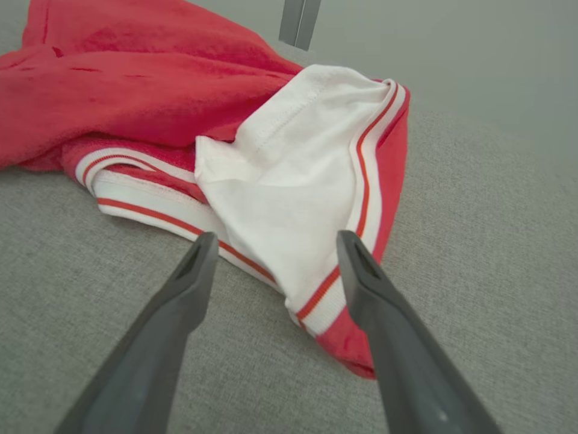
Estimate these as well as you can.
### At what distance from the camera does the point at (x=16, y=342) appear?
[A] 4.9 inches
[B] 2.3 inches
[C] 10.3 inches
A

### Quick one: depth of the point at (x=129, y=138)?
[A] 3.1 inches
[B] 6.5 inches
B

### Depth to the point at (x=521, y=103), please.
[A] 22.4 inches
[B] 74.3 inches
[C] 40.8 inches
A

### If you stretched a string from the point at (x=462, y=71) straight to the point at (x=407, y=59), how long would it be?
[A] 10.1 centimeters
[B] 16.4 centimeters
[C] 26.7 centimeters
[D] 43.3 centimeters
A

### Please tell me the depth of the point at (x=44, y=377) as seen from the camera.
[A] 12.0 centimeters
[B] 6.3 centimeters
A

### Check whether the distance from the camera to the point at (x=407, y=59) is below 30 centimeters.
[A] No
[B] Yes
A

